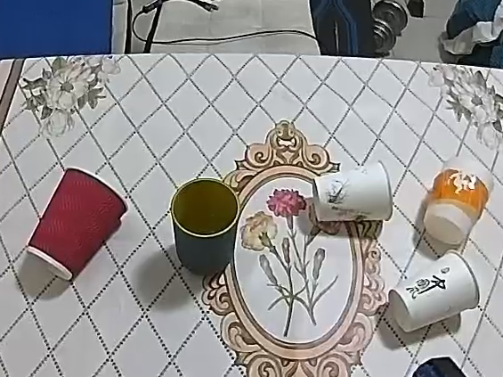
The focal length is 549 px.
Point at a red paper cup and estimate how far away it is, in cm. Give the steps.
Location: (75, 222)
Edges: (51, 261), (103, 182)
Apparent span = √((103 - 51)² + (261 - 182)²) = 95 px
Actual span ≈ 10.6 cm
Depth = focal length × actual span / apparent span = 549 × 10.6 / 95 = 61.3 cm
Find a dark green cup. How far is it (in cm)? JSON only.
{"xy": [204, 225], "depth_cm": 60.1}
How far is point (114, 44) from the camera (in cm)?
129.9
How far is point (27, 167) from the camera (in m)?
0.731
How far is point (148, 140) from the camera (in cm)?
74.7
